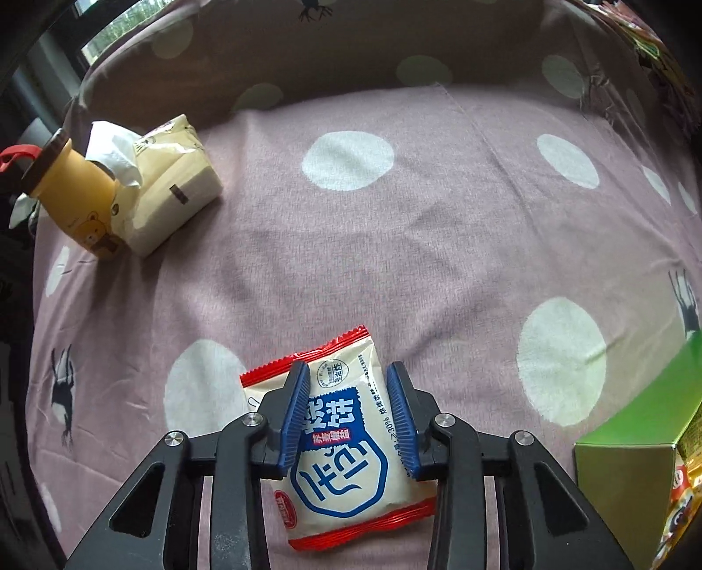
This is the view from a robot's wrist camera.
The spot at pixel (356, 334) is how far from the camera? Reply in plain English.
Seen from the camera, the spot at pixel (356, 334) lies at a depth of 0.119 meters.
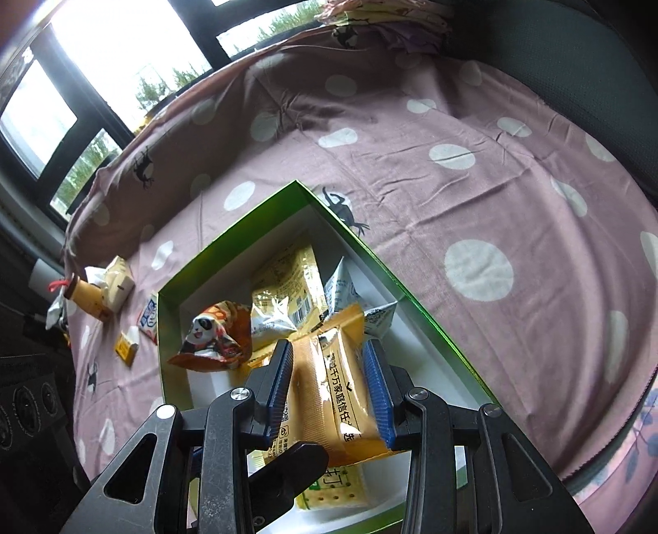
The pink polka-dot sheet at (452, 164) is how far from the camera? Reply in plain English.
Seen from the camera, the pink polka-dot sheet at (452, 164) lies at a depth of 0.278 meters.
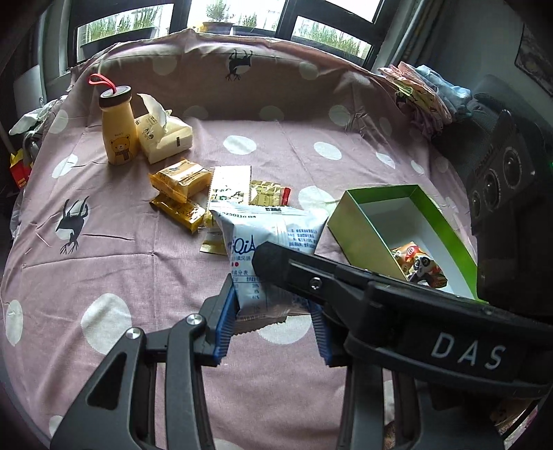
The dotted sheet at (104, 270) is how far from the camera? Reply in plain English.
Seen from the camera, the dotted sheet at (104, 270) lies at a depth of 0.188 meters.
